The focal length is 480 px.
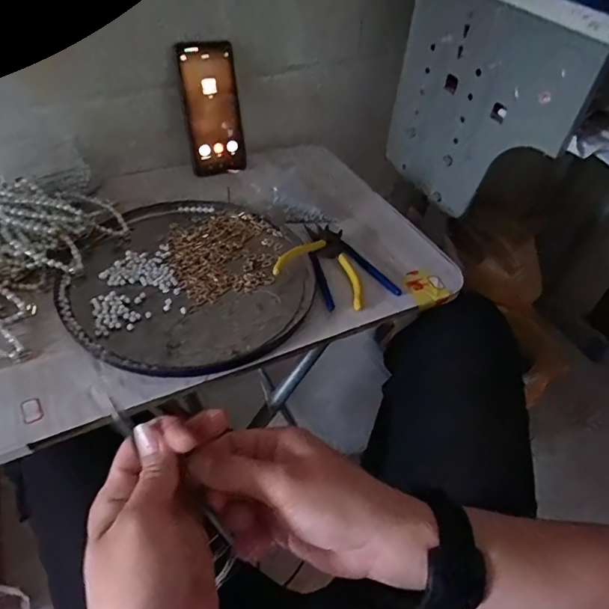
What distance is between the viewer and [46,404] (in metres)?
0.400

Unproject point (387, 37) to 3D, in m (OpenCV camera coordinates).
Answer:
(0.123, -0.396, 0.706)

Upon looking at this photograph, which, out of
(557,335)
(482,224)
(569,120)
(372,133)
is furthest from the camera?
(557,335)

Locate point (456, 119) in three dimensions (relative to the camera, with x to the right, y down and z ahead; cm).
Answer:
(21.0, -25.6, 65.7)

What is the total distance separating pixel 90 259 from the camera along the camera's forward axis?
550 mm

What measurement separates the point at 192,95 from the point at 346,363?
603 millimetres

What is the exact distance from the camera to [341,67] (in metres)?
0.783

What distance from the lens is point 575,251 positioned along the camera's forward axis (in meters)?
1.215

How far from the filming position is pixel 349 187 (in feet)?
2.294

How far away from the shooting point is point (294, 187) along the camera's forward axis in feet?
2.021

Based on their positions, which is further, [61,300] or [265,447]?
[61,300]

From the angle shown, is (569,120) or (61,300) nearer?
(61,300)

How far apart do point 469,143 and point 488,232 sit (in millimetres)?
331

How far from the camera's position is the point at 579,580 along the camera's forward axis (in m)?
0.255

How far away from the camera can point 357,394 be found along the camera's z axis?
0.997 metres

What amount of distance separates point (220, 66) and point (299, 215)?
0.225 metres

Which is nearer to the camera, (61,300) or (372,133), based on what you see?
(61,300)

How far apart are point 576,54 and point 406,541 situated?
1.628 ft

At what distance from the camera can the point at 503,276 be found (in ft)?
3.154

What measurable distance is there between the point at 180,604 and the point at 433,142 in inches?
26.34

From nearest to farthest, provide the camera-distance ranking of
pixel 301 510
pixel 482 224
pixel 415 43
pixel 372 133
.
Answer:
pixel 301 510 → pixel 415 43 → pixel 372 133 → pixel 482 224

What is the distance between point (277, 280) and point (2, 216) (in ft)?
0.967

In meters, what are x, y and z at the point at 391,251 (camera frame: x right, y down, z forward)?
(0.108, -0.066, 0.592)
